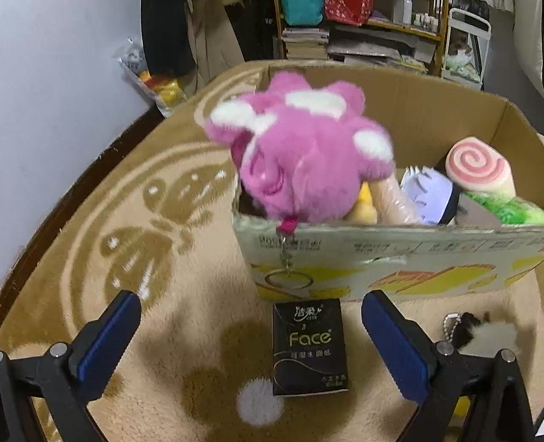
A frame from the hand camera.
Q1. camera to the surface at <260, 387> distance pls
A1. 6.0 inches

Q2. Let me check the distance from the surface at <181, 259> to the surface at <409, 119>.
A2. 9.3 inches

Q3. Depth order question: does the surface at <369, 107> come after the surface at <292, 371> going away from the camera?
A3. yes

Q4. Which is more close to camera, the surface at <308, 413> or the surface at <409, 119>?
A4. the surface at <308, 413>

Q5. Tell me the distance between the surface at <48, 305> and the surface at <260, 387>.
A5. 9.2 inches

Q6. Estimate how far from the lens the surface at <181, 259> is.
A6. 8.4 inches

